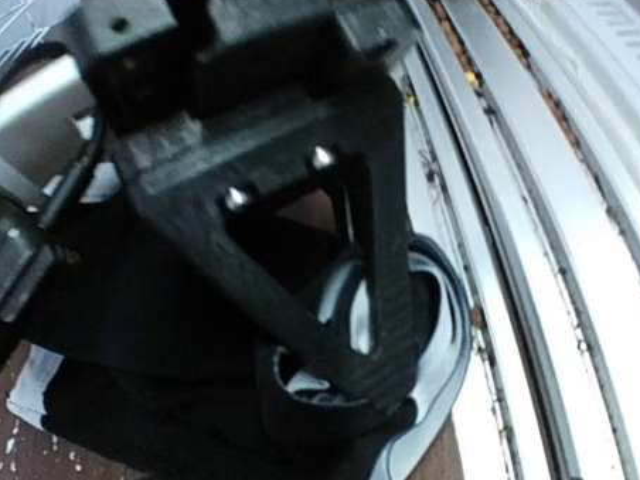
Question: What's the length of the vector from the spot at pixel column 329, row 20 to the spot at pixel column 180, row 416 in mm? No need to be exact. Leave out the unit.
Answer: 131

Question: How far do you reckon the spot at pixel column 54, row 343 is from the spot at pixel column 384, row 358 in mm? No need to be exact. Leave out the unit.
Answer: 123

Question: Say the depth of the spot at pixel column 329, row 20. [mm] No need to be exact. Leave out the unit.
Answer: 82

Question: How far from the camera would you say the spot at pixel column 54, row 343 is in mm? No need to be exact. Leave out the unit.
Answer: 156

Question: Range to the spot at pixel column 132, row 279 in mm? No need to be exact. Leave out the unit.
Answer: 162

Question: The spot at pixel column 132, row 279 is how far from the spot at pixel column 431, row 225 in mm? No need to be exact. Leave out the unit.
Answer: 112

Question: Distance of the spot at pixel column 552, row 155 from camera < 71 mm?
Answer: no

